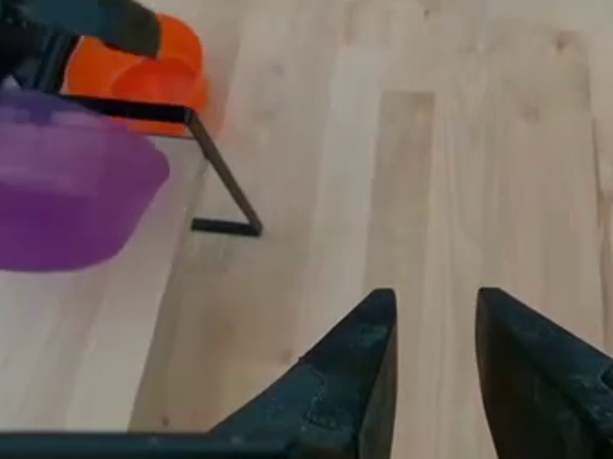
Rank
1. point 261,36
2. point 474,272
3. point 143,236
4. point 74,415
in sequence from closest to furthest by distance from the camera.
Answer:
point 74,415
point 143,236
point 474,272
point 261,36

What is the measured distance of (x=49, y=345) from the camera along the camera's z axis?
32.1cm

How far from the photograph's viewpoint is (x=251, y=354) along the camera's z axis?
0.448 meters

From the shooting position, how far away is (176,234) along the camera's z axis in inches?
13.25

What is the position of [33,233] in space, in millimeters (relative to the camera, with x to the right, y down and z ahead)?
(-114, 1, 262)

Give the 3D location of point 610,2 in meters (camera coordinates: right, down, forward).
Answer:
(0.295, -0.221, 0.522)

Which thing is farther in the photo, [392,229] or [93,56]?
[93,56]

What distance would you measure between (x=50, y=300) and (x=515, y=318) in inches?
11.67

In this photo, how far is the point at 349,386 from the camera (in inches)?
2.66

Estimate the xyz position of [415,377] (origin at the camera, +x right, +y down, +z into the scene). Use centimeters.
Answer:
(8.1, 10.9, 42.1)

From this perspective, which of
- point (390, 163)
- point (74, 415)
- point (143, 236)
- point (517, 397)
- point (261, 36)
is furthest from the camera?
point (261, 36)

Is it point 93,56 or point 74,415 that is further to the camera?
point 93,56

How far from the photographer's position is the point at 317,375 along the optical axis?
7.1 centimetres

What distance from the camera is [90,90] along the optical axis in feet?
1.773

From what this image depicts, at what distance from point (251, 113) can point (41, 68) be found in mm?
195

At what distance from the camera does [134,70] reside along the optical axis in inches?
22.17

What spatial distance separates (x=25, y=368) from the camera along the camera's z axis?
0.318 metres

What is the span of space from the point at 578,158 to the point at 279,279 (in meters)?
0.270

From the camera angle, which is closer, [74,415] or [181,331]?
[74,415]

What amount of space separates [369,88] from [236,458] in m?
0.514

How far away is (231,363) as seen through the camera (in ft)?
1.470

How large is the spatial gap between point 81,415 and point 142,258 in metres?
0.084

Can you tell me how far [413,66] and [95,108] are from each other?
0.297 meters
